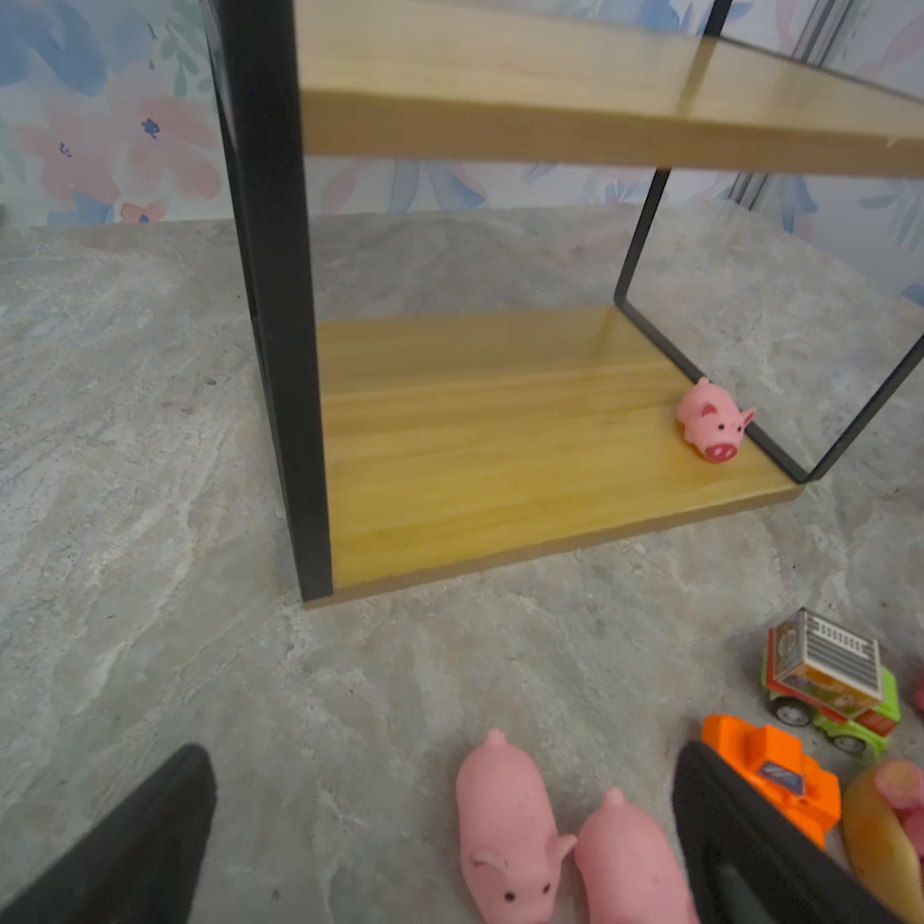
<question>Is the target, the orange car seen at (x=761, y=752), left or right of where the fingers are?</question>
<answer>That's right.</answer>
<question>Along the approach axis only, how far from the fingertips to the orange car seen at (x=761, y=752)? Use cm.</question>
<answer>About 5.5 centimeters.</answer>
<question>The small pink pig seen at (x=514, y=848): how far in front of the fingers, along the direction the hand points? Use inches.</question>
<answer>1.2 inches from the fingertips.</answer>
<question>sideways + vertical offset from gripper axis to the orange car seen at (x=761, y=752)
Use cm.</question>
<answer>The gripper should go 10.9 centimeters to the right and 7.1 centimeters down.</answer>
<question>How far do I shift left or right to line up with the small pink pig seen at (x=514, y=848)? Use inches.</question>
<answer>Just about 0.9 inches to the right.</answer>
